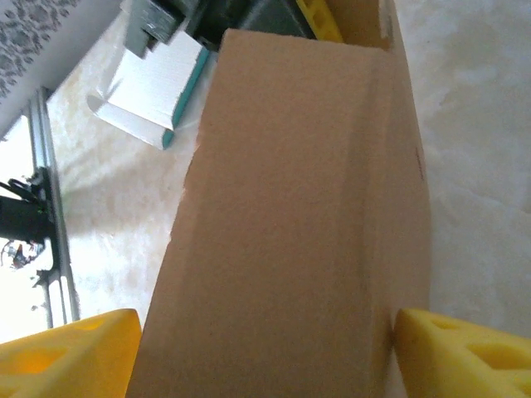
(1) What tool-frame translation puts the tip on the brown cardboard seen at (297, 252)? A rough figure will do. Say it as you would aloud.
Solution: Seven millimetres right, twenty-eight millimetres up and four millimetres back
